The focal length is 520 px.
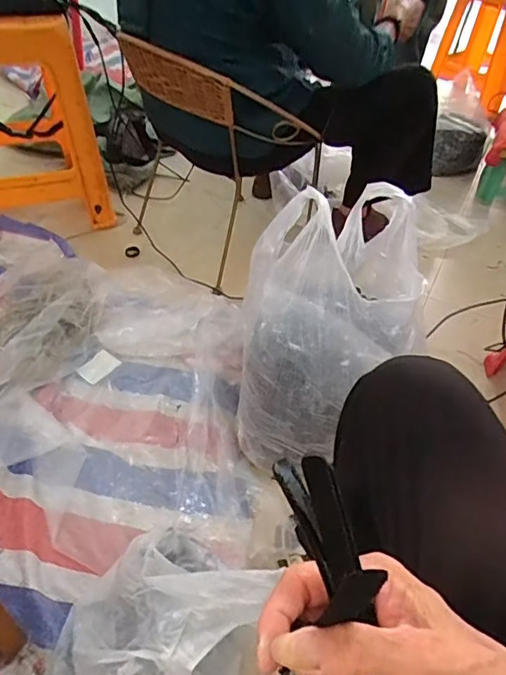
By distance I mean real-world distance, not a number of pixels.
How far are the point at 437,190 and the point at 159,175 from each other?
2.741 ft

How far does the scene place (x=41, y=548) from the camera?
750 millimetres

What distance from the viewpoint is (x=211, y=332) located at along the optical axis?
1001 mm

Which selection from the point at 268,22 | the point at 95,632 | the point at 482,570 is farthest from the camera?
the point at 268,22

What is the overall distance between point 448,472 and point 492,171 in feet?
5.013

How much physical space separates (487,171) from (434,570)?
61.58 inches

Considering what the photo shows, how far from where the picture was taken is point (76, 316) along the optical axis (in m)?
1.018

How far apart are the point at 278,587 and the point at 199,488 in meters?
0.614

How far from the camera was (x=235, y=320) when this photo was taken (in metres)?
1.017

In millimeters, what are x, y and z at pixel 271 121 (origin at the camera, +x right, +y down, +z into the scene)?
(35, -406, 978)

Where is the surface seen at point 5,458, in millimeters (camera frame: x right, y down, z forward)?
(-390, 190, 819)

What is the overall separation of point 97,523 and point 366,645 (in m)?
0.661

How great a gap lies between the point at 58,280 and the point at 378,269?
2.135ft

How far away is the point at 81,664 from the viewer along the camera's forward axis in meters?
0.560

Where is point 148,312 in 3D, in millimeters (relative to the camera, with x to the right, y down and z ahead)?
(-220, -53, 1096)

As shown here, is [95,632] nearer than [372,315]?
Yes

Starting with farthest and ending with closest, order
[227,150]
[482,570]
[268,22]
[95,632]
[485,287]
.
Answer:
1. [485,287]
2. [227,150]
3. [268,22]
4. [95,632]
5. [482,570]

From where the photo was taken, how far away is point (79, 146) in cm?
125.9

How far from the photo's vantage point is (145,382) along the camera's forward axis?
1.004m

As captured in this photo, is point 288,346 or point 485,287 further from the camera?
point 485,287

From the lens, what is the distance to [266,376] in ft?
2.584

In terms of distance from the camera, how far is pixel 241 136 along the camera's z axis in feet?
3.344
